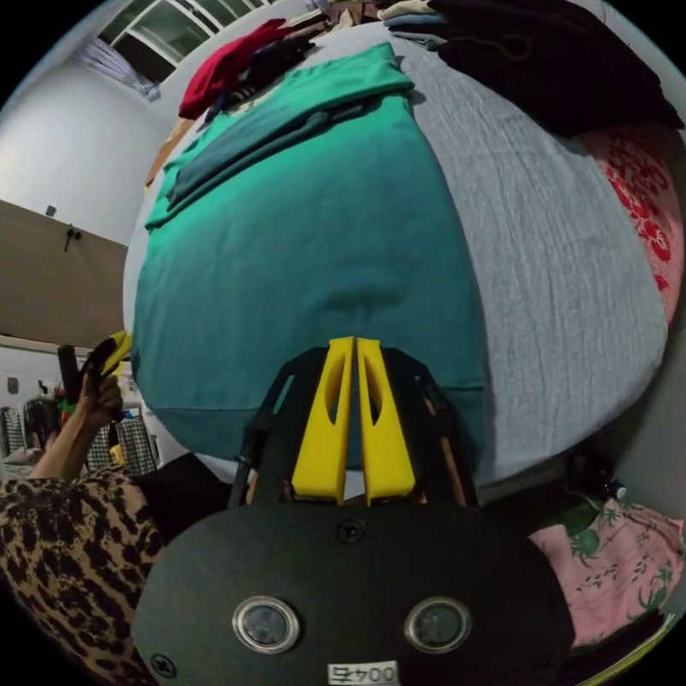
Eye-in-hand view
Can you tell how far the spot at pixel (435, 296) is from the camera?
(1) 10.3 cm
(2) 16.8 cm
2
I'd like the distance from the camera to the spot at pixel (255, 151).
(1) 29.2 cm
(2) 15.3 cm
1
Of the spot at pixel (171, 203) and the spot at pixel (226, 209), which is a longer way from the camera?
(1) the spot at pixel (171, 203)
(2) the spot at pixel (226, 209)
1
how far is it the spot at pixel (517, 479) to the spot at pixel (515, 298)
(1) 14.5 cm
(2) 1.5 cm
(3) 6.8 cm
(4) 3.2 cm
1
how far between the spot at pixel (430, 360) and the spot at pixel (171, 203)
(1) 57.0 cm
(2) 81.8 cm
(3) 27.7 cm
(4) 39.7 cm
1
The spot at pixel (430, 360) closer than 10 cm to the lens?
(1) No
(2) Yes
1
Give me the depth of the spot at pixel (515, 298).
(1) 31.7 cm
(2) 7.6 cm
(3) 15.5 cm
3
